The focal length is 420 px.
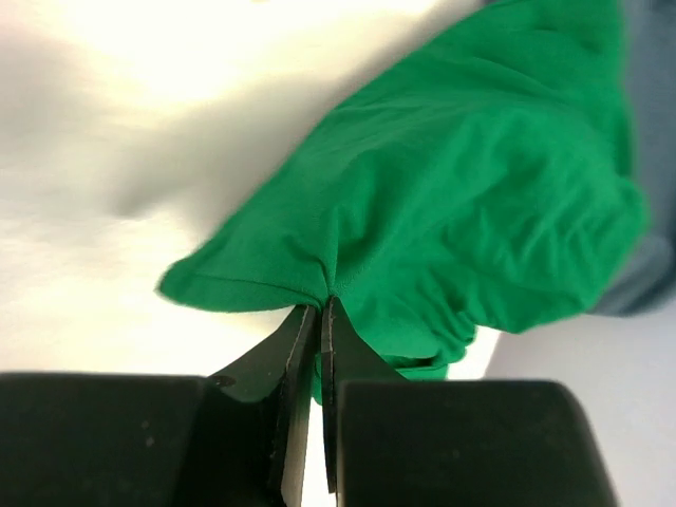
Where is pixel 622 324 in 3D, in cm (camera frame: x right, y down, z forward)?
(33.1, 7.6, 47.6)

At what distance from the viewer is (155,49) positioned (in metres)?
0.213

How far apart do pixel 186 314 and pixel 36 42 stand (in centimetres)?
16.6

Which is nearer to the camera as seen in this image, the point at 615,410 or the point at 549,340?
the point at 615,410

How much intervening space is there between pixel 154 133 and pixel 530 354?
52.8cm

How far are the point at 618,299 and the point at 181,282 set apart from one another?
0.443 meters

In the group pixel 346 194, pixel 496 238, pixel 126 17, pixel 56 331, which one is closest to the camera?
pixel 346 194

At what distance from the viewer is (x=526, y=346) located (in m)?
0.562

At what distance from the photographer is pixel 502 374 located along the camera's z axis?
1.913ft

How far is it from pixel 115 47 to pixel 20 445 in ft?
0.746

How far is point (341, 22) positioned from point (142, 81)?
13.1 cm

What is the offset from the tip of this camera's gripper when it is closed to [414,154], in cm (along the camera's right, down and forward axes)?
(4.2, -6.5, 4.2)

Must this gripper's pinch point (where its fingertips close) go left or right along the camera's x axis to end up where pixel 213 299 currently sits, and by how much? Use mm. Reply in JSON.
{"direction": "left", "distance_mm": 46}

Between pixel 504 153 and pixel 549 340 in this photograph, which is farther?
pixel 549 340

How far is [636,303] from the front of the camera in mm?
430

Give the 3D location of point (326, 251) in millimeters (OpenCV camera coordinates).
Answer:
(-4, -3, 145)

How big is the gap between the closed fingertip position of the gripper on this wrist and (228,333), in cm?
17.1

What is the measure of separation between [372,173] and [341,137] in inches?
2.27

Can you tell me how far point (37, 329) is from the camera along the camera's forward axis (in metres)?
0.228

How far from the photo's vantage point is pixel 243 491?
0.137 ft

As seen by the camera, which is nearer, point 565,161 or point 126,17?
point 126,17

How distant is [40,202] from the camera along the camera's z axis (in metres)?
0.209

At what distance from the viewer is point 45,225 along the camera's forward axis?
21.3 cm

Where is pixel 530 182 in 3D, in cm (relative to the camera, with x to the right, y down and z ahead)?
(11.4, -4.6, 24.4)

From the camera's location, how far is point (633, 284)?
422mm

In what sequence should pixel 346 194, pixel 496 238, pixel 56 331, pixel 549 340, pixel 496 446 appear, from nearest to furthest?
pixel 496 446 < pixel 346 194 < pixel 56 331 < pixel 496 238 < pixel 549 340

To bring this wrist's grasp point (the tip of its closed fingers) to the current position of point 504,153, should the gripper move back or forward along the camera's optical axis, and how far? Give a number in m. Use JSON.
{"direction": "forward", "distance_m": 0.077}
